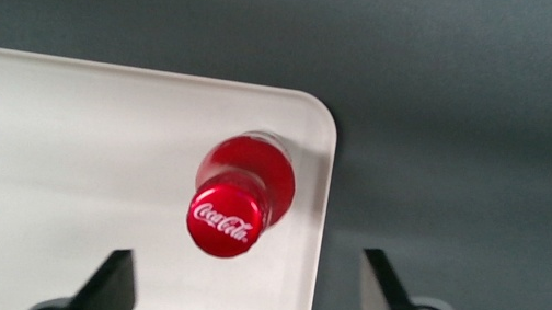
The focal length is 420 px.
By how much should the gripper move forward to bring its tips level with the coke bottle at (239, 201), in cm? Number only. 2.2
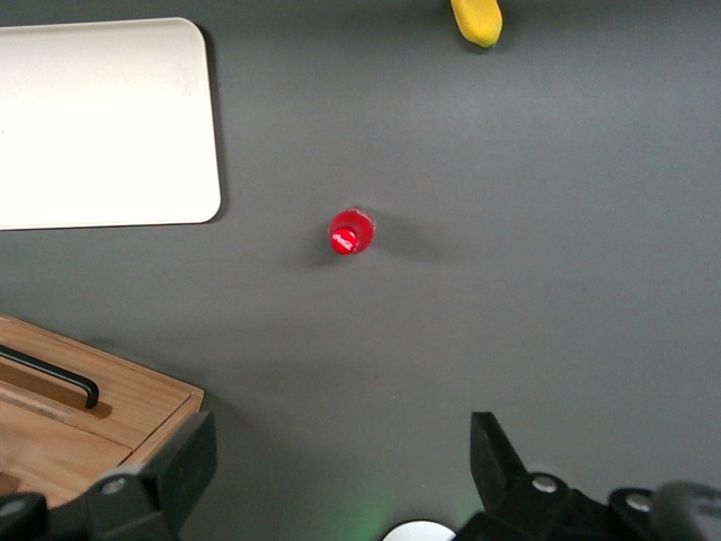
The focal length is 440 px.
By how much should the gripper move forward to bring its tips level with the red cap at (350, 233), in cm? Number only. 30.7
